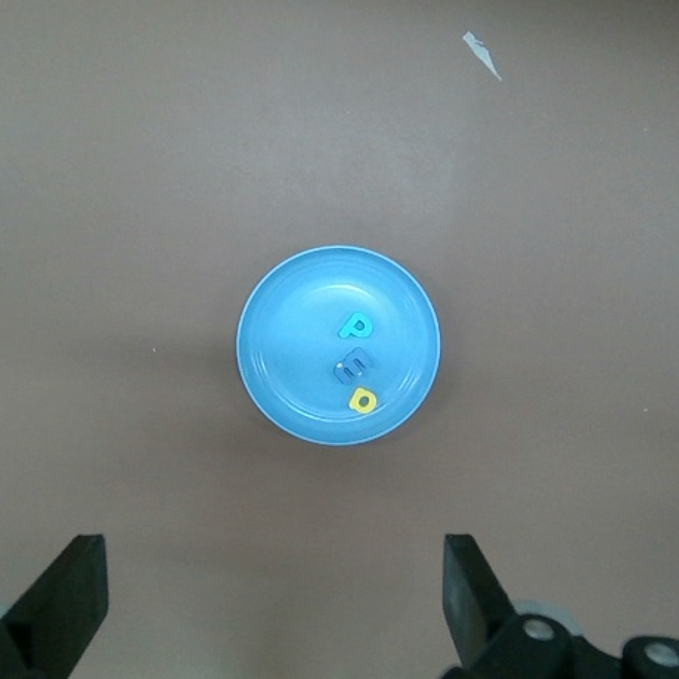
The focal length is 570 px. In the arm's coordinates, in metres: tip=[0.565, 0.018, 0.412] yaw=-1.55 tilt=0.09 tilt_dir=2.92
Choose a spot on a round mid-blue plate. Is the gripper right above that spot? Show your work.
Round mid-blue plate: at (340, 328)
Spot straight below the gripper: (312, 319)
Offset right in the image: about 0.028 m
Offset up in the image: about -0.010 m
Image right, in the arm's axes = (cos(yaw), sin(yaw)) = (cos(-1.55), sin(-1.55)) = (0.021, -1.000)
Image up, in the arm's axes = (-sin(yaw), cos(yaw)) = (1.000, 0.021)
Move = offset right * image right + offset up * image up = 0.028 * (0.021, -1.000) + (-0.010) * (1.000, 0.021) = (-0.009, -0.028) m
New position = tip + move = (0.565, 0.018) + (-0.009, -0.028) = (0.556, -0.010) m
Distance to move = sqrt((-0.009)^2 + (-0.028)^2) = 0.029 m
Lined up (within 0.02 m)? 0.029 >= 0.02, so no
